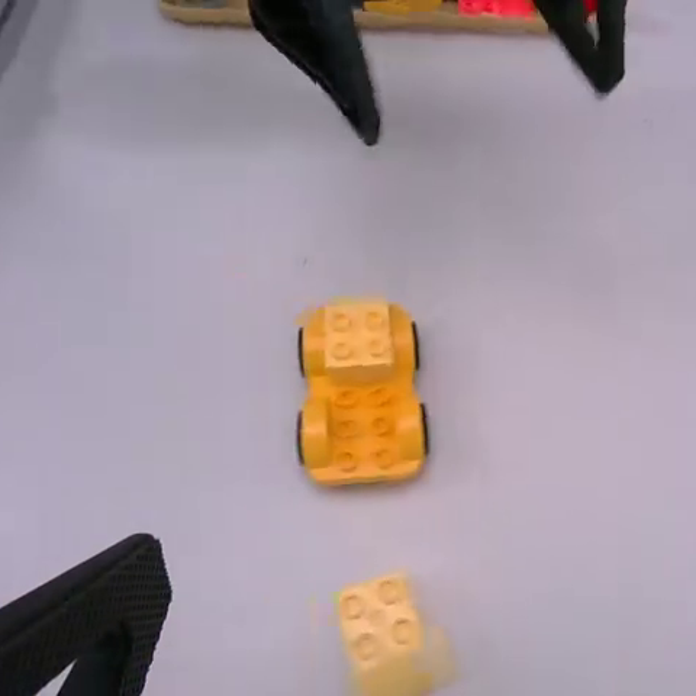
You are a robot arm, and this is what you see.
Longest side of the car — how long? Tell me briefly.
89 mm or so.
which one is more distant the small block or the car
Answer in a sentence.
The car is further away.
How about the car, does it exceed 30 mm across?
Yes.
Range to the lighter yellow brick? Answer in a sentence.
Its depth is about 271 mm.
